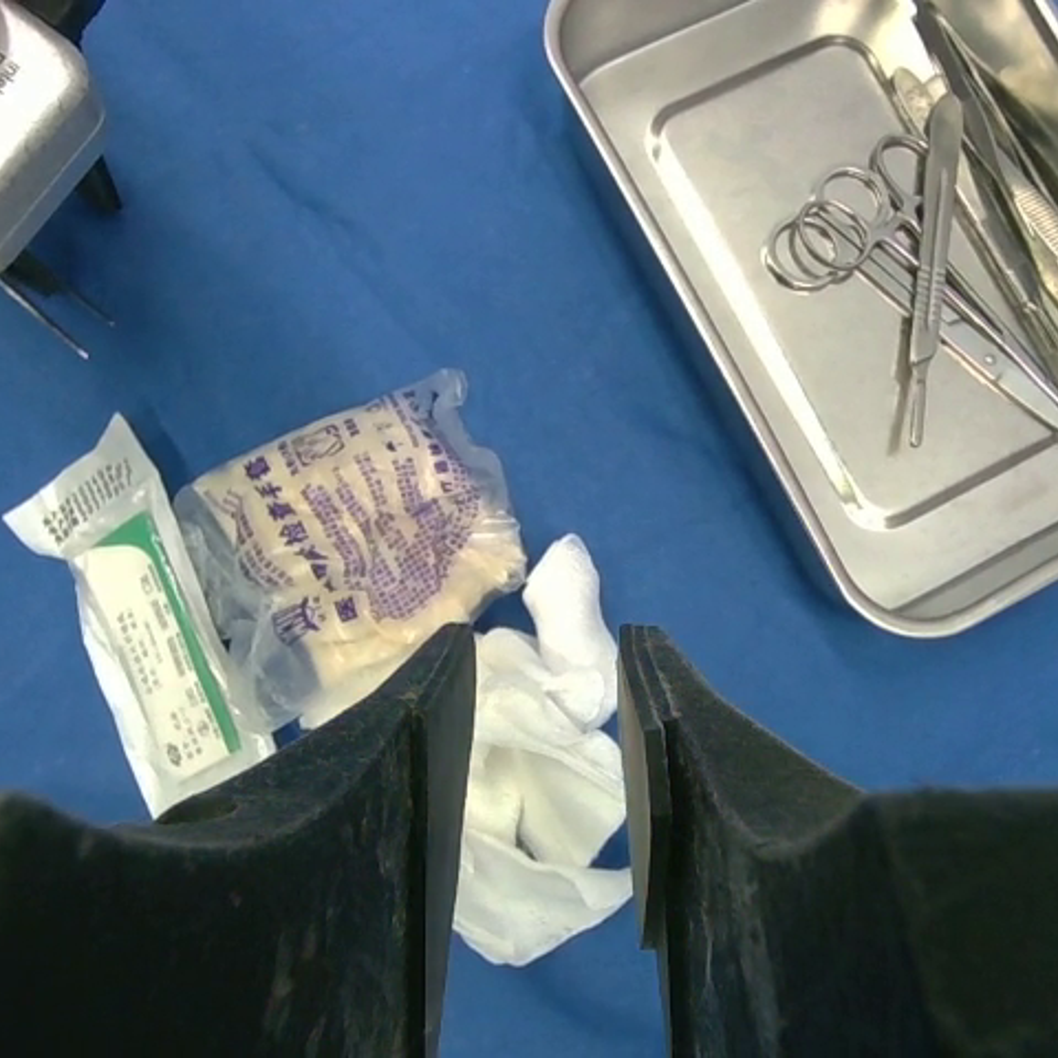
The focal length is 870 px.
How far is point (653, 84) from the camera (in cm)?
31.9
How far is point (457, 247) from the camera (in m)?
0.30
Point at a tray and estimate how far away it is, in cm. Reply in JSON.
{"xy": [717, 109], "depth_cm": 32.0}
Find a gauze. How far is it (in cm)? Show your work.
Pixel: (545, 805)
Opposite edges: (538, 956), (573, 536)
Size in the image = √((573 − 538)² + (956 − 536)²) = 421 px
Actual size ≈ 12.5 cm
Depth = focal length × actual size / size in the image = 870 × 12.5 / 421 = 25.8 cm
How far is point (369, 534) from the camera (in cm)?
25.3
